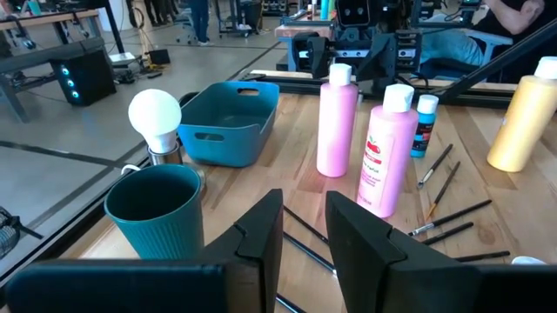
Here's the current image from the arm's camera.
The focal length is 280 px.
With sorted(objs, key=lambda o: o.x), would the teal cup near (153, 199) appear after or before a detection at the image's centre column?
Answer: Before
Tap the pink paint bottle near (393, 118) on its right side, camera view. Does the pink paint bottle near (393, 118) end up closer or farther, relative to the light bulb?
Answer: Closer
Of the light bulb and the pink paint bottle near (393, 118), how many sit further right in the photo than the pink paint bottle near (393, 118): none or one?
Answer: None
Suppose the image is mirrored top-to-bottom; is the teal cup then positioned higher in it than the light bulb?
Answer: Yes
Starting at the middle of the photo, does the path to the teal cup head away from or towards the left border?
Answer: Towards
